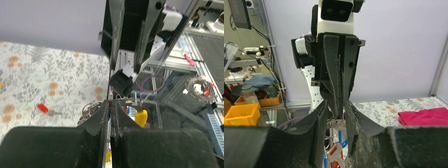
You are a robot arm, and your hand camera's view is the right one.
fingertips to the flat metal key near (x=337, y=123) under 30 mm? no
